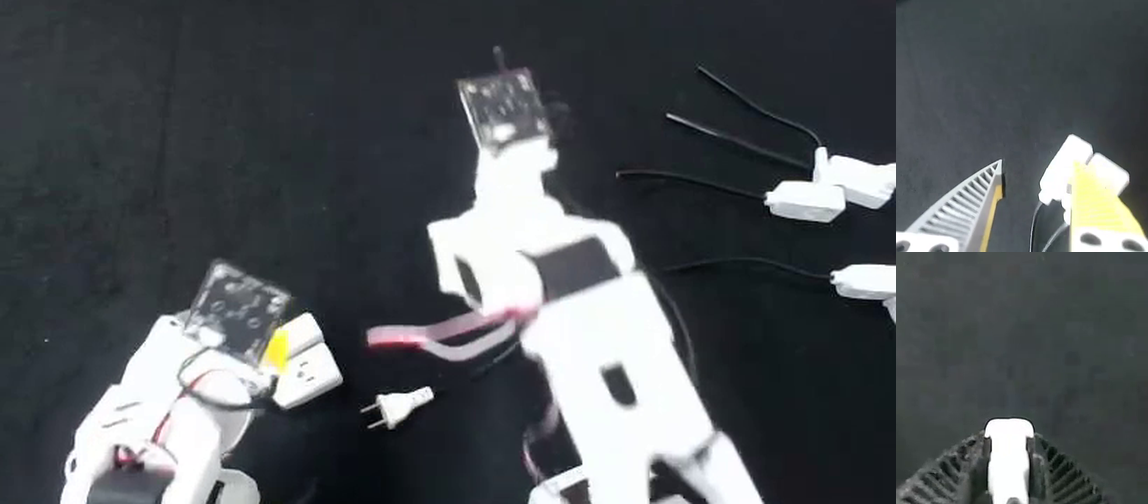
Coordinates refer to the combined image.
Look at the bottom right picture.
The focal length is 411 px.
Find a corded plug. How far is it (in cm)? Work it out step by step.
Position in the image: (1007, 476)
Edges: (988, 473), (1029, 473)
Apparent size = 1029 - 988 = 41 px
Physical size: about 1.2 cm
Depth = focal length * physical size / apparent size = 411 * 1.2 / 41 = 12.0 cm
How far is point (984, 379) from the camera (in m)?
0.23
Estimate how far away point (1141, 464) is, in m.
0.21
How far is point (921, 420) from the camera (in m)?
0.23
